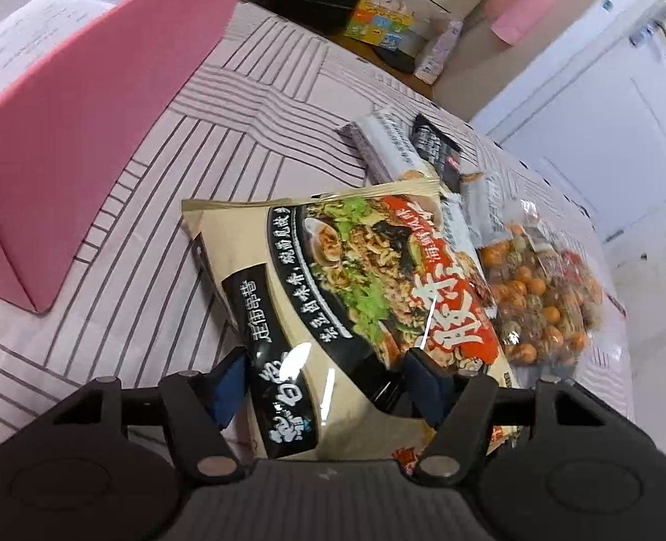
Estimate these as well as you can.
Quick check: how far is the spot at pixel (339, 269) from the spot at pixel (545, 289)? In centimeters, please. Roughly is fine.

20 centimeters

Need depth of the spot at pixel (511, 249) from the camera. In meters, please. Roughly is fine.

0.30 meters

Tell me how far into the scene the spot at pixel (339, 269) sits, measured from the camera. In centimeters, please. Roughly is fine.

16 centimeters

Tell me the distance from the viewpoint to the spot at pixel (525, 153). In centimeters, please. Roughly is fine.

125 centimeters

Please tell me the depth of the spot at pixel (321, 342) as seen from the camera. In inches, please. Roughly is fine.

6 inches

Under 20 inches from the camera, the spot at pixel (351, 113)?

Yes

